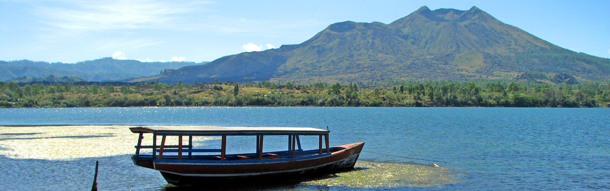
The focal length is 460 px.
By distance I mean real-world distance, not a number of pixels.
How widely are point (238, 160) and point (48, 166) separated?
48.7ft

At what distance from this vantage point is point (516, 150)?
43.5 meters

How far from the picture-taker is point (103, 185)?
2659 centimetres

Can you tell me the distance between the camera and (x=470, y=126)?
7750 centimetres

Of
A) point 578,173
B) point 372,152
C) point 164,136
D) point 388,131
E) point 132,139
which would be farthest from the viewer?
point 388,131

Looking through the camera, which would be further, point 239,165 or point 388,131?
point 388,131

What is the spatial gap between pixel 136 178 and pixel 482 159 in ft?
86.0

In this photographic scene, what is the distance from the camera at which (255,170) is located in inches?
1063

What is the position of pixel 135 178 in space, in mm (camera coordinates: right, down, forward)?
(-10458, 5126, 28703)

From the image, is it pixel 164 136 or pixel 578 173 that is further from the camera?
pixel 578 173

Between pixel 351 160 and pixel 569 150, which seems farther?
pixel 569 150

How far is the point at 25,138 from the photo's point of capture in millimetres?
51719

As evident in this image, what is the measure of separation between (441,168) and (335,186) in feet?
32.2

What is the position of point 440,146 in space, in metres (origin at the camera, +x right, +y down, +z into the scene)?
(13.43, 5.08, 46.06)

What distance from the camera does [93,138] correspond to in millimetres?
51344

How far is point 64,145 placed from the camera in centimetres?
4344

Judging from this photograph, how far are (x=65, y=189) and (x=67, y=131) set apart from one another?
39852mm

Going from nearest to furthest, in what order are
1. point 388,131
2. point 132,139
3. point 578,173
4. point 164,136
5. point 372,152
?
point 164,136 → point 578,173 → point 372,152 → point 132,139 → point 388,131

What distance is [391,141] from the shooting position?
166 ft

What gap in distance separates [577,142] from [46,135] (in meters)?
60.6

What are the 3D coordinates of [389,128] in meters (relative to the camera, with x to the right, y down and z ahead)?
(12.86, 5.05, 70.50)

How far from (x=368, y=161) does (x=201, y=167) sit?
14.9 m

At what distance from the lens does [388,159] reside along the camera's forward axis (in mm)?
36750
